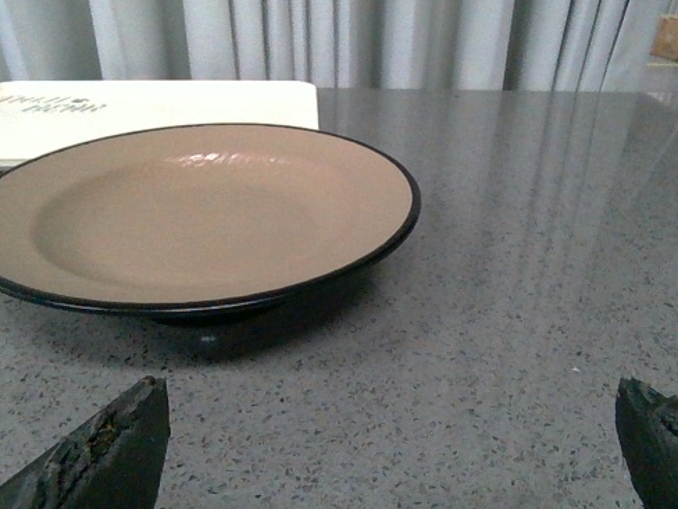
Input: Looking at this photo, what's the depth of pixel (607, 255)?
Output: 33.3 cm
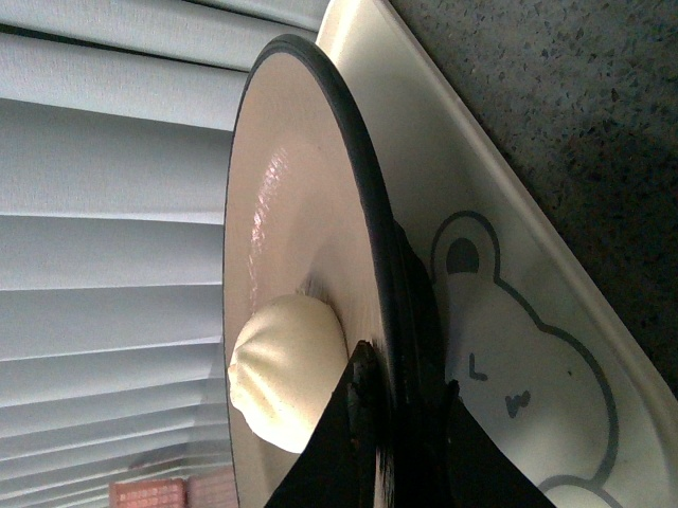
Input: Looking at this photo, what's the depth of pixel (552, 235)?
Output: 10.6 cm
